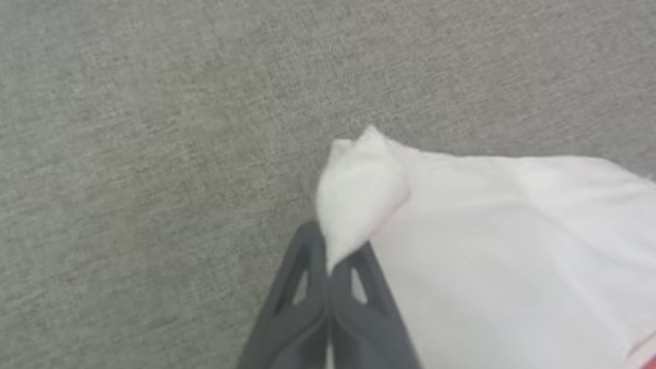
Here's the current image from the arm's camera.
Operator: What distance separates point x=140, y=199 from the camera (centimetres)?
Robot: 15.4 cm
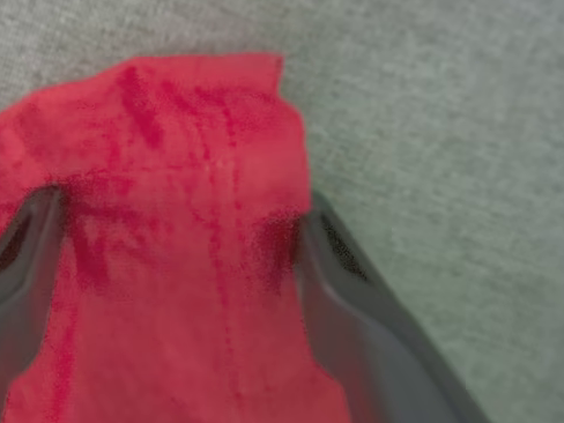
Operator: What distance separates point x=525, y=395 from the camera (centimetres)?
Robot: 12.5 cm
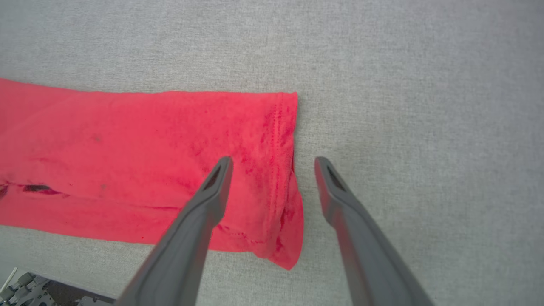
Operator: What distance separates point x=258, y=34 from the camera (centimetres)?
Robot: 19.4 cm
